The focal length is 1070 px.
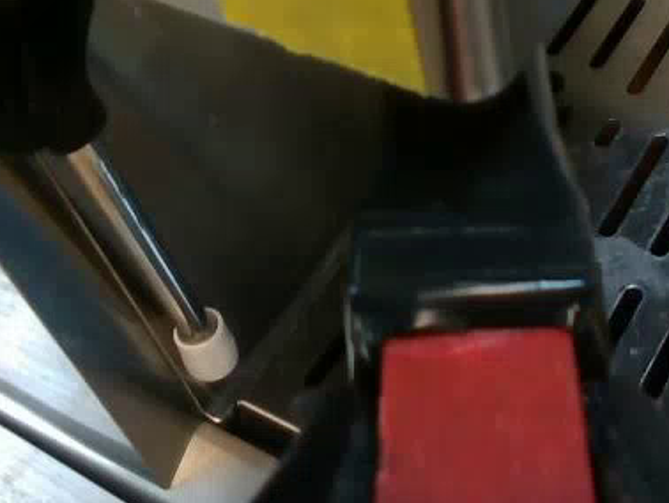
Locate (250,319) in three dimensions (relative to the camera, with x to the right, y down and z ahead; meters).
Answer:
(-0.022, 0.018, 0.284)

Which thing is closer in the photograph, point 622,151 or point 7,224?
point 7,224

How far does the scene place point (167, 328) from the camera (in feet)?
0.85

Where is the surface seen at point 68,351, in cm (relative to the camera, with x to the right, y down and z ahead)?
(-5.7, 2.2, 24.2)

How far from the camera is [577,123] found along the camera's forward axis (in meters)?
0.33

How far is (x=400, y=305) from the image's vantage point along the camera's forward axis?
10.2cm

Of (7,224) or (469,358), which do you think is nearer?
(469,358)

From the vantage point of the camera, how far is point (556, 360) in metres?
0.10

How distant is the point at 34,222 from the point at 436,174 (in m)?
0.13

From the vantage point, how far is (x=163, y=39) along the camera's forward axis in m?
0.22

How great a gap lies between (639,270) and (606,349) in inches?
7.42

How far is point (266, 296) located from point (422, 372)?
0.19 m

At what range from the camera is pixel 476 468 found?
0.10 metres

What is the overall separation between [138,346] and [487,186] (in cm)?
16.3

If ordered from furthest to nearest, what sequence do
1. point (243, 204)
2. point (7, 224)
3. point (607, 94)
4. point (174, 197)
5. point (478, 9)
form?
point (607, 94), point (243, 204), point (174, 197), point (7, 224), point (478, 9)

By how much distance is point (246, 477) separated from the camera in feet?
0.91

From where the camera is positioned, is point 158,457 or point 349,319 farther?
point 158,457

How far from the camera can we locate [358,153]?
0.996 feet

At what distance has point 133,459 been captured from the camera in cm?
28.7

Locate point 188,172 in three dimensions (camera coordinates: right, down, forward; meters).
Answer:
(-0.032, -0.018, 0.243)

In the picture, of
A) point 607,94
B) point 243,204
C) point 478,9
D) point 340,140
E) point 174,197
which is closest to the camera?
point 478,9

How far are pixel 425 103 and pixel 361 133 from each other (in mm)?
185

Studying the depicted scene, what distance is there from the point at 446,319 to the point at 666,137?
234 mm
